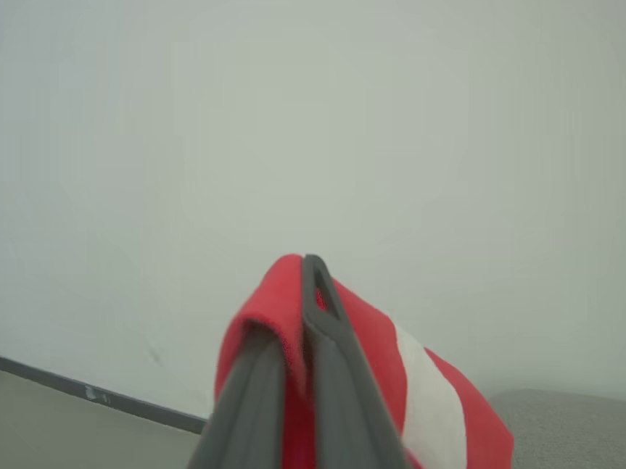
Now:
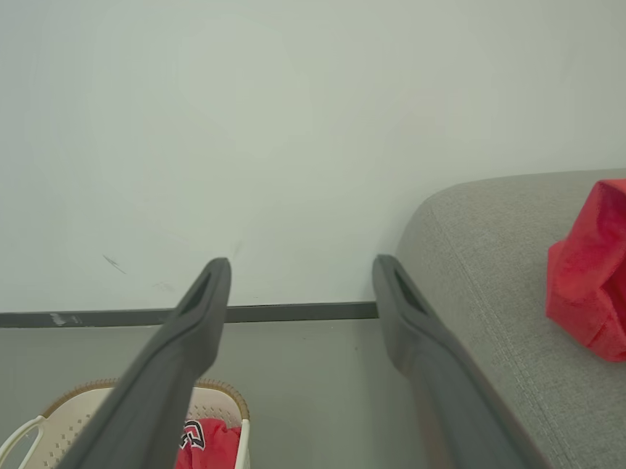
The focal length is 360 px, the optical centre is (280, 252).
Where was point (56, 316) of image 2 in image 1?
[90, 389]
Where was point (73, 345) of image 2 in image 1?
[94, 425]
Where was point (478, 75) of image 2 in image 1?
[574, 286]
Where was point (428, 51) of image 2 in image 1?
[521, 252]
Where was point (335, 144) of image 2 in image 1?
[404, 313]
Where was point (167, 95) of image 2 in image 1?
[250, 230]
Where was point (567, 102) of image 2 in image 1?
out of view
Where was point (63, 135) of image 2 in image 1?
[149, 239]
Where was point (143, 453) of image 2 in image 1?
on the gripper
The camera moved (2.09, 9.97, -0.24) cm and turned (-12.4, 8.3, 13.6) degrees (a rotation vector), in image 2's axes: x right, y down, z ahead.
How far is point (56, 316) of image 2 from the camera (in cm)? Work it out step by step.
Match in image 1: (90, 389)
Lens distortion: small
Corrected for the turn = (90, 389) rotated by (12.4, -8.3, -13.6) degrees = (65, 360)
Disparity in y = 360 - 316 = 44 px
Pixels from centre = 360 - 252 = 108 px
Depth = (focal length * move down - pixels from centre * move ahead) / disparity = (360 * 9.97 - 108 * (-0.24)) / 44 = (3589.2 - (-25.92)) / 44 = 3615.12 / 44 = 82.2 cm
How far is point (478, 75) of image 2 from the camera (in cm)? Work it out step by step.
Match in image 1: (574, 286)
Lens distortion: too large to triangulate
Depth ≈ 46.0 cm
